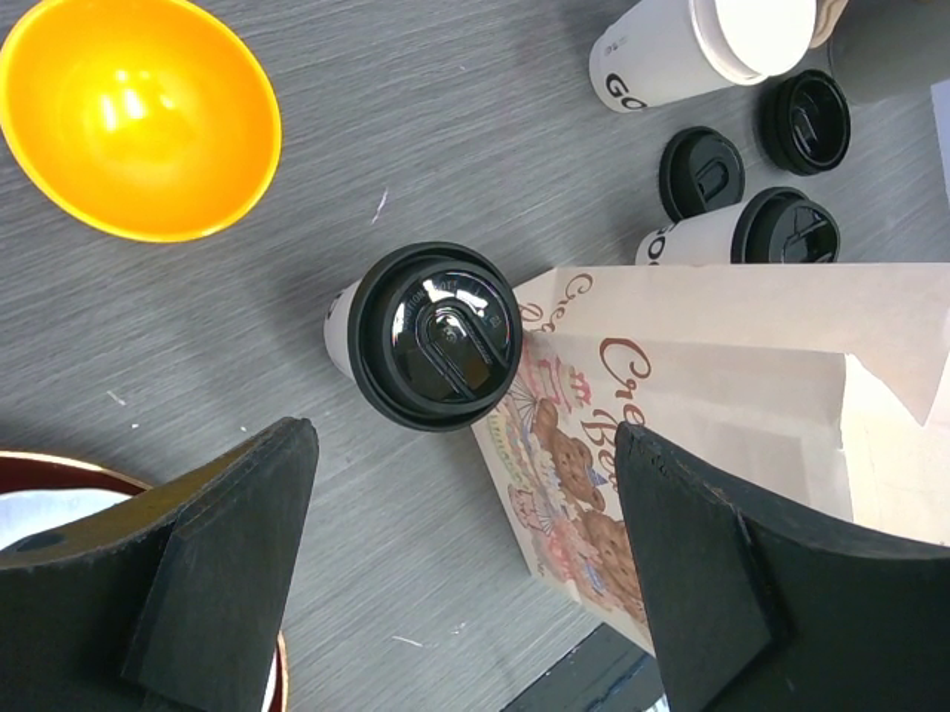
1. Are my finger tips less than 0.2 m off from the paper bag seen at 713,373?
Yes
